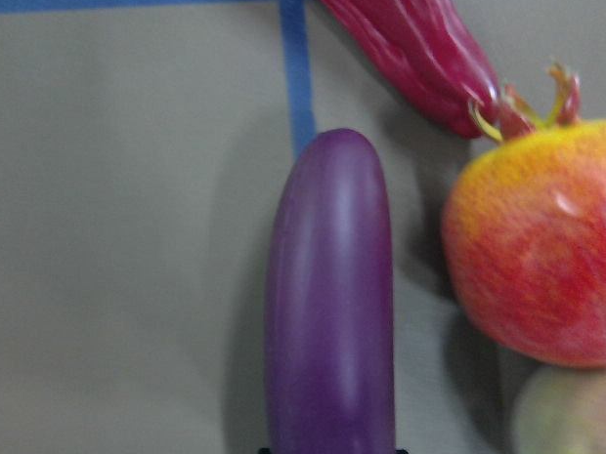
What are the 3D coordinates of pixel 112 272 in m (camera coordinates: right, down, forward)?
(-0.076, 0.018, 0.181)

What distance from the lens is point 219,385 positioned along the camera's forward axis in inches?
7.39

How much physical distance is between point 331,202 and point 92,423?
137mm

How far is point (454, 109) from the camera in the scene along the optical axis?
0.592 feet

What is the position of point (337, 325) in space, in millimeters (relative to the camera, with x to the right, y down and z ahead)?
(10, 28, 127)

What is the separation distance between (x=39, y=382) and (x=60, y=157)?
90 mm

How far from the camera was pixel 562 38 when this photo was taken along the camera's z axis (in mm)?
199

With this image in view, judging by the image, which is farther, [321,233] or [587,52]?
[587,52]

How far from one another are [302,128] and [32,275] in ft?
0.40

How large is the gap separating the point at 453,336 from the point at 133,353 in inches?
5.27

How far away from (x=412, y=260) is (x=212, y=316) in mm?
87

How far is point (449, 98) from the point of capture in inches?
7.03

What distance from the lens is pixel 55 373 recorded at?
180 millimetres

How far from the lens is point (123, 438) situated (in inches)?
7.26

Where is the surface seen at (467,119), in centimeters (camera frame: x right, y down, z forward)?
(6.5, -4.3, 18.1)

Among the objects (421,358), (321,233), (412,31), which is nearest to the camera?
(321,233)

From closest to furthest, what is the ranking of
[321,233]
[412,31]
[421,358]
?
[321,233] < [412,31] < [421,358]

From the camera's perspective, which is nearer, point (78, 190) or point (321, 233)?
point (321, 233)

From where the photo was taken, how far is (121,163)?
18.0 cm

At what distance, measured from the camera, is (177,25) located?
0.18m

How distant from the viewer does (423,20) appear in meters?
0.17

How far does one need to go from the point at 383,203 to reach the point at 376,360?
4.8cm
